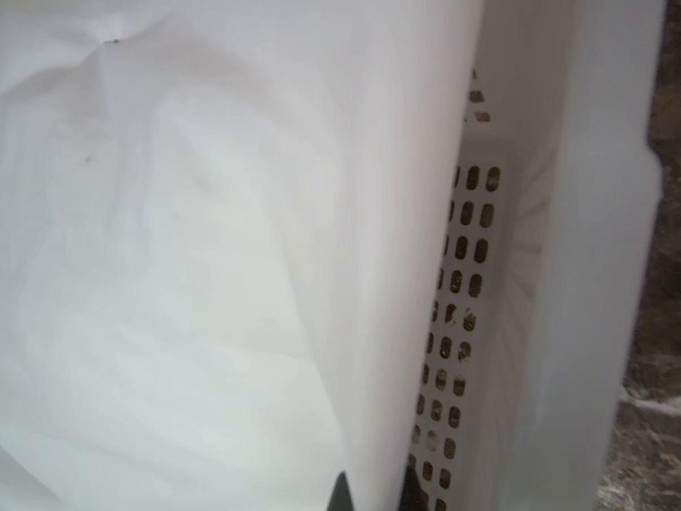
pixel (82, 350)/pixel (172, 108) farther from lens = pixel (82, 350)
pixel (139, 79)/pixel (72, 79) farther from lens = pixel (72, 79)
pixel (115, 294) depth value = 0.116 m
